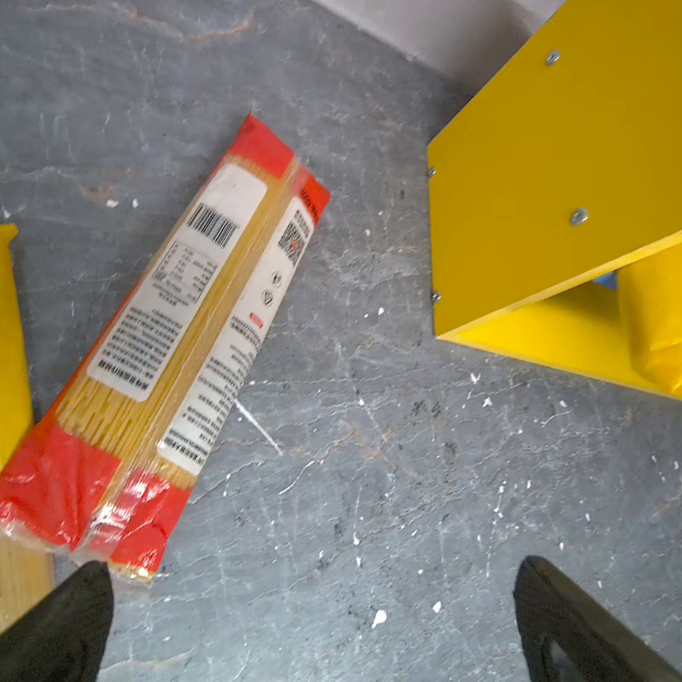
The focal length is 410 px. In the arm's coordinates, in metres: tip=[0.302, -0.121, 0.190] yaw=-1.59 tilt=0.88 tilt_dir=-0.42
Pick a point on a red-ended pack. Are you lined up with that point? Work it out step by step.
Red-ended pack: at (97, 481)
Going straight down, the gripper lands at: (182, 535)
Gap right in the image ≈ -0.050 m
Gap up in the image ≈ 0.027 m
Image right, in the arm's axes = (cos(yaw), sin(yaw)) = (cos(-1.59), sin(-1.59)) = (-0.019, -1.000)
Image up, in the arm's axes = (-sin(yaw), cos(yaw)) = (1.000, -0.019)
Move = gap right * image right + gap up * image up = -0.050 * (-0.019, -1.000) + 0.027 * (1.000, -0.019) = (0.028, 0.049) m
Target = tip + move = (0.302, -0.121) + (0.028, 0.049) = (0.330, -0.072) m
Length of the move = sqrt(0.028^2 + 0.049^2) = 0.056 m
Lined up (within 0.02 m)? 0.056 >= 0.02, so no
